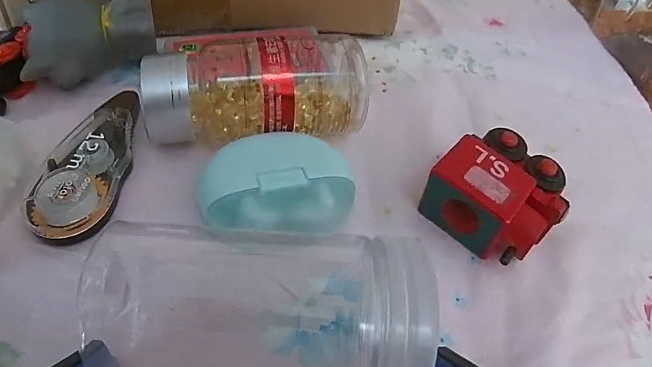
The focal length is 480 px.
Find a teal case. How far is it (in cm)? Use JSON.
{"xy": [276, 191], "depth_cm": 16.6}
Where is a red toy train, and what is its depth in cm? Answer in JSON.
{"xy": [499, 197], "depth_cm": 16.1}
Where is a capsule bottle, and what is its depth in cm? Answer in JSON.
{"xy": [257, 89], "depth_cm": 17.8}
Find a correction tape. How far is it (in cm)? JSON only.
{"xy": [78, 185], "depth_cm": 18.0}
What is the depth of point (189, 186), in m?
0.19
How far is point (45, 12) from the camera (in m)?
0.21
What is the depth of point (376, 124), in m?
0.22
